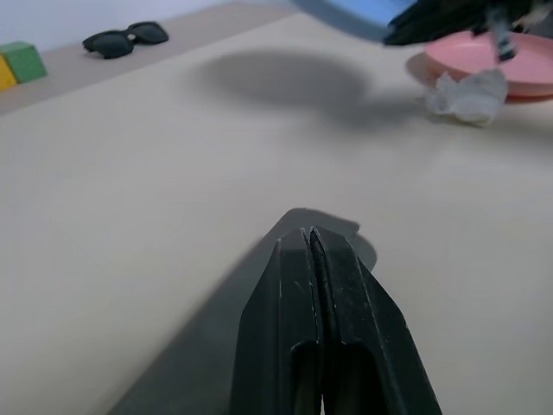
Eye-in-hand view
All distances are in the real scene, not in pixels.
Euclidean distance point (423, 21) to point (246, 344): 28.8 centimeters.
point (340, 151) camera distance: 29.7 centimeters.
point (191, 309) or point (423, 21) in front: Point (191, 309).
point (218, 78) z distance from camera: 43.1 centimeters.
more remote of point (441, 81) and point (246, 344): Point (441, 81).
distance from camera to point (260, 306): 6.7 centimeters.
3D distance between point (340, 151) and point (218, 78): 22.0 centimeters.
